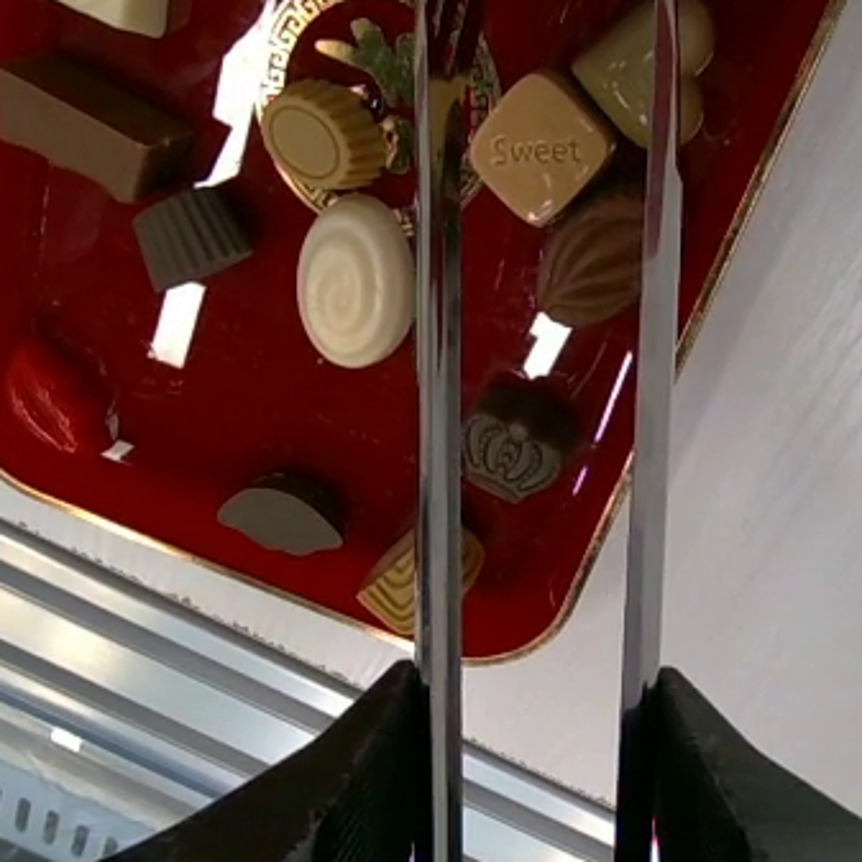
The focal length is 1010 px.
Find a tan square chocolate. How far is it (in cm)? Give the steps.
Pixel: (543, 149)
Edge pixels: (494, 192), (590, 96)
Span in pixels = sqrt((590 - 494)**2 + (192 - 96)**2) = 136 px
True span ~ 2.7 cm
Depth = focal length * true span / span in pixels = 1010 * 2.7 / 136 = 20.1 cm
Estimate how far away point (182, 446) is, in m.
0.262
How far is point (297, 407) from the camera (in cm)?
25.1
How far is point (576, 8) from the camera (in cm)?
19.9
